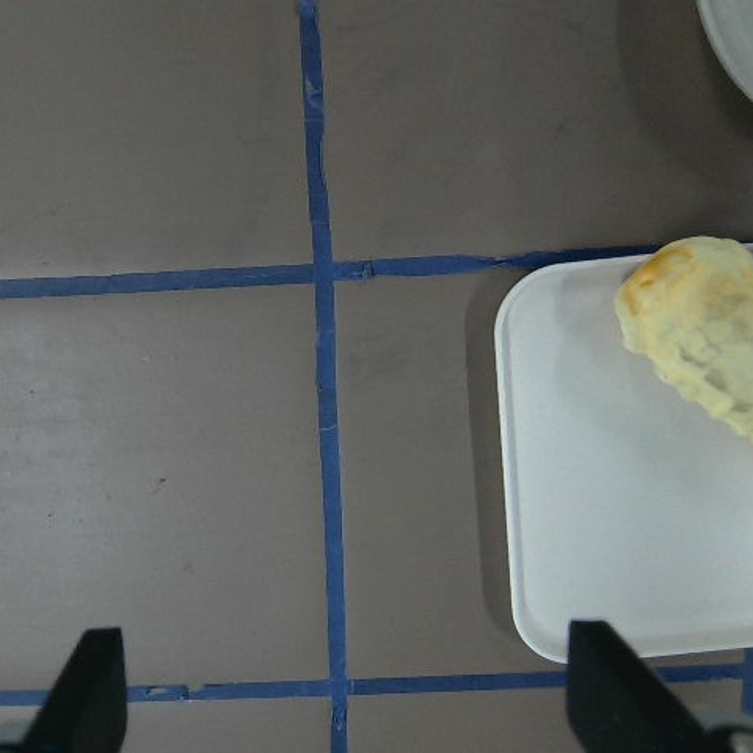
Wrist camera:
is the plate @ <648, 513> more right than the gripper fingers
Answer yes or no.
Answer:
yes
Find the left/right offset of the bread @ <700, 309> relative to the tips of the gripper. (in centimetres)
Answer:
17.9 centimetres right
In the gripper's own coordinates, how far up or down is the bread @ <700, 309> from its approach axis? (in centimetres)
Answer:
7.3 centimetres up
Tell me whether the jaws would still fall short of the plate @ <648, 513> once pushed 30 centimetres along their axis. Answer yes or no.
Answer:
no
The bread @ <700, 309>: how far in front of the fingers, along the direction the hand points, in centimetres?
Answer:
18.4 centimetres
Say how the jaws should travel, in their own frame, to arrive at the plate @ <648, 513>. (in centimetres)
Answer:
18.6 centimetres right; 3.9 centimetres down; 23.6 centimetres forward
